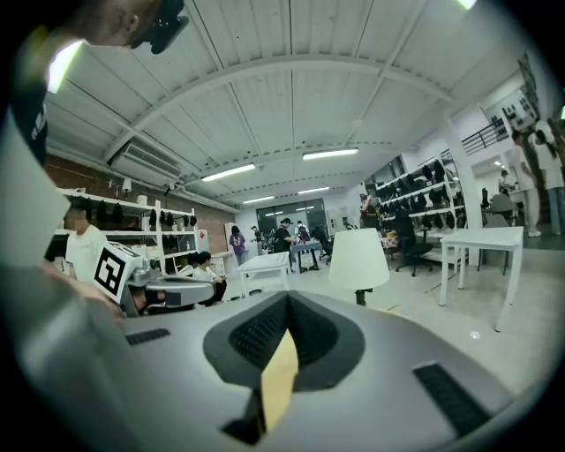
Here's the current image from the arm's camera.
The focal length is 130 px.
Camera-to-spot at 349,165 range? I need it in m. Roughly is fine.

It's about 3.9 metres away.

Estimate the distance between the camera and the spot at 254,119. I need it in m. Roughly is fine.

1.8 metres from the camera.

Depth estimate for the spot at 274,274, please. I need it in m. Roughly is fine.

It's roughly 1.7 metres from the lens.

